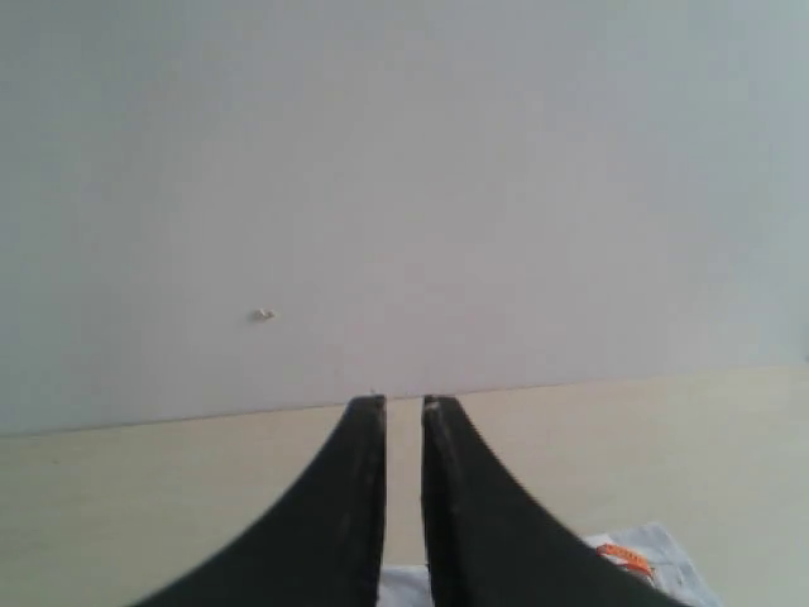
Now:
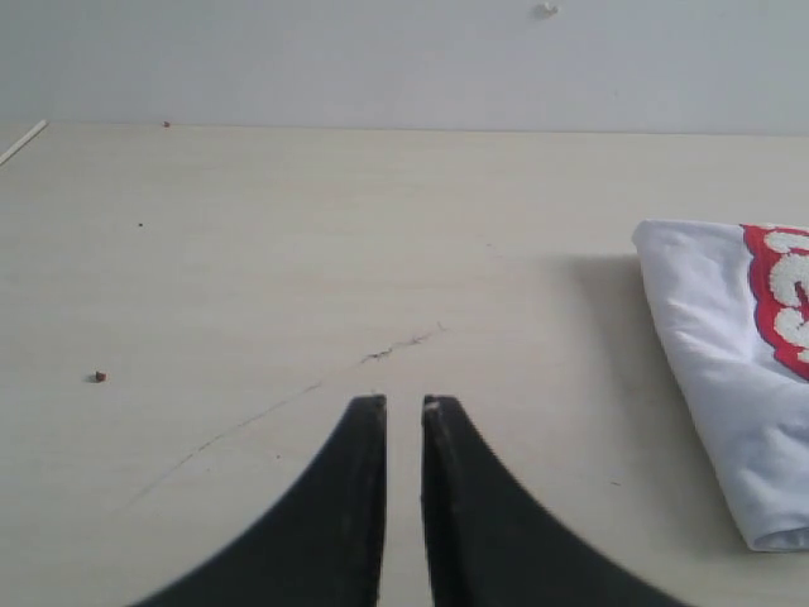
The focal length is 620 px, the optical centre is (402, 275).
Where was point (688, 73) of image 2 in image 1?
[392, 361]
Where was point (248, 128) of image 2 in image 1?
out of view
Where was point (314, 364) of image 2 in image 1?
out of view
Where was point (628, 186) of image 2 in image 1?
hidden
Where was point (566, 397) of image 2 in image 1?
out of view
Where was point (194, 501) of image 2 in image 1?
out of view
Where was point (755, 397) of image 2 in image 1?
out of view
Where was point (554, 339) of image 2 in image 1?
out of view
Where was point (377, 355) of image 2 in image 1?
out of view
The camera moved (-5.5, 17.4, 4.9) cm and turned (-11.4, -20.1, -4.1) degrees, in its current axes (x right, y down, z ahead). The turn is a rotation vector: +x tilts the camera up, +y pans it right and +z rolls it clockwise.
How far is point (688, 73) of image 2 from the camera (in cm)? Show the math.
In image 1: (392, 361)
Lens distortion: small
Corrected for the turn = (392, 361) rotated by (11.4, 20.1, 4.1) degrees = (615, 244)
Shift in y = 244 − 73 = 171 px
Pixels from centre = 244 − 275 = -31 px
Depth = (focal length × move down − pixels from centre × move ahead) / shift = (620 × 17.4 − (-31) × 4.9) / 171 = (10788 − (-151.9)) / 171 = 10939.9 / 171 = 64.0 cm
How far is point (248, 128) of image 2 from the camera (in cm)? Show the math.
In image 1: out of view, so can't triangulate
Depth by eye ≈ 66.3 cm
